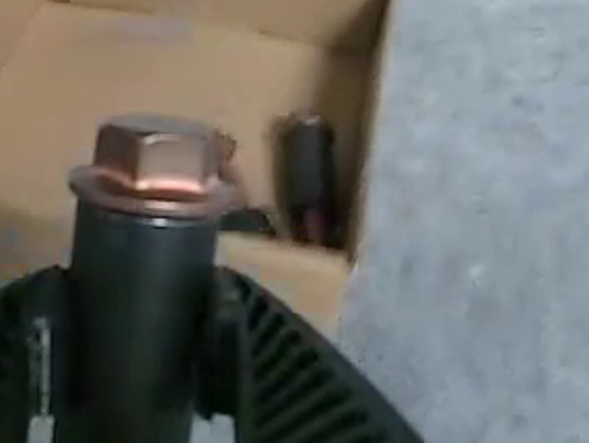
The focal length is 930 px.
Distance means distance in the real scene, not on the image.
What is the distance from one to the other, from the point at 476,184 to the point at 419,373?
0.08 meters

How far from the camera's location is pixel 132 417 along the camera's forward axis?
0.11 meters

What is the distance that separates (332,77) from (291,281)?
0.14m

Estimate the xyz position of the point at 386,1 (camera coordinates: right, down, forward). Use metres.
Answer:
(0.035, -0.085, 0.357)

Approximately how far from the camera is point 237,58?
374mm

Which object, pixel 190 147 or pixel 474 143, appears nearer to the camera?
pixel 190 147

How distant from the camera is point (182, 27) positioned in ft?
1.24

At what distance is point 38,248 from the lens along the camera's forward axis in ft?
0.90

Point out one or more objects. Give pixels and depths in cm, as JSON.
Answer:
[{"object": "copper bolt", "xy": [155, 161], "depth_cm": 10.8}, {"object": "black sleeve", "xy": [130, 250], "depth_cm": 10.7}]

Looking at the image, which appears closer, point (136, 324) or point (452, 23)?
point (136, 324)

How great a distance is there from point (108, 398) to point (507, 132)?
0.28m

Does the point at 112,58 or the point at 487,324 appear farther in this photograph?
the point at 112,58

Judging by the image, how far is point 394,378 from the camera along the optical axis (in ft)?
0.96

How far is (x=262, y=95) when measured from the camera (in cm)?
36.3

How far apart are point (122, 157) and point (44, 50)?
0.28 meters

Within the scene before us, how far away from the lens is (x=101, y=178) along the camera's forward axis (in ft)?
0.37

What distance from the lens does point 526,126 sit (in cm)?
36.6

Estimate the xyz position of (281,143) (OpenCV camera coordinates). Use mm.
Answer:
(-5, -29, 348)
